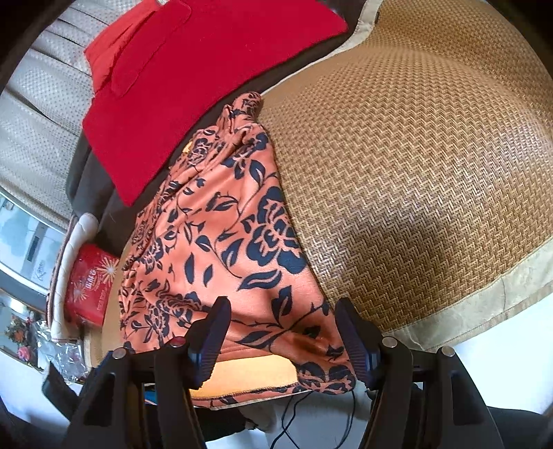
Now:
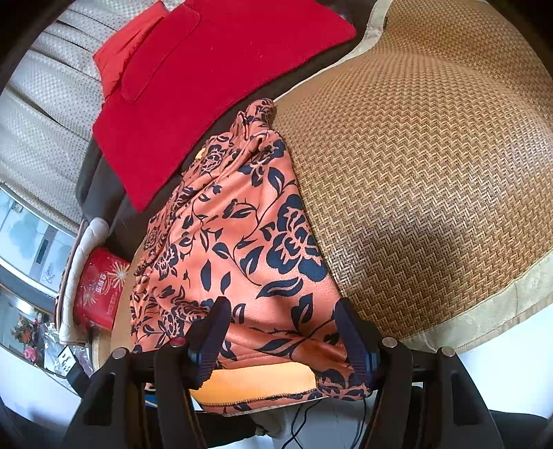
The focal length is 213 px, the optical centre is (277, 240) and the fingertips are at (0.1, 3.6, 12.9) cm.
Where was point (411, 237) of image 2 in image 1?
[392, 229]
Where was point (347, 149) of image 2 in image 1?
[329, 141]
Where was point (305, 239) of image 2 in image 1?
[283, 231]
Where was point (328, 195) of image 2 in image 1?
[309, 187]
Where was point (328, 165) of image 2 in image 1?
[309, 157]
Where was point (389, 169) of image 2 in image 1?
[370, 160]
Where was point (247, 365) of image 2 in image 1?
[231, 358]
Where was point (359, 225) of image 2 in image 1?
[339, 217]
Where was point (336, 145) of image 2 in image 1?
[319, 137]
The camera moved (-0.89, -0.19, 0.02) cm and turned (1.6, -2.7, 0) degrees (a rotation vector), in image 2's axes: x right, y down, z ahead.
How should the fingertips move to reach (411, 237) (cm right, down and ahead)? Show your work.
Same point in image 1: (392, 229)
Lens distortion: too large to triangulate
Depth ~ 12.6 cm
Right of the camera ~ 9.3 cm
Down from the camera ~ -0.2 cm
Offset = (right, down, depth) - fingertips = (9.3, -0.2, 12.6) - (0.1, 3.6, 12.9) = (9.2, -3.8, -0.3) cm
Would closing now pinch that exact spot? no
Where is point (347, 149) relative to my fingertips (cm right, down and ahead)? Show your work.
Same point in image 1: (329, 141)
Lens distortion: too large to triangulate
Depth ~ 18.9 cm
Right of the camera ~ 7.0 cm
Down from the camera ~ -9.0 cm
Offset = (right, down, depth) - fingertips = (7.0, -9.0, 18.9) - (0.1, 3.6, 12.9) = (6.9, -12.6, 6.0) cm
Would closing now pinch that exact spot? no
